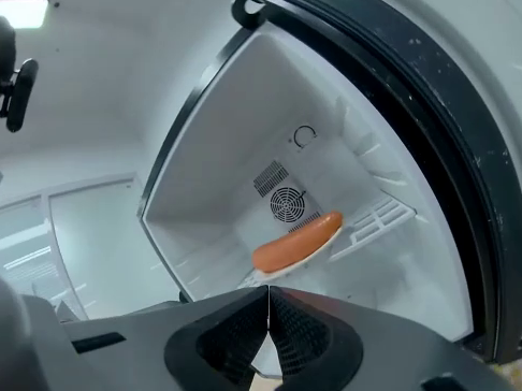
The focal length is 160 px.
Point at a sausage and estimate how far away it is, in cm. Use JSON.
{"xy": [296, 241], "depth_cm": 21.9}
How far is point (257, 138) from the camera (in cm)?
29.4
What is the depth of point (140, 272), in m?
1.067
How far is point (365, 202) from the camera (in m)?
0.289
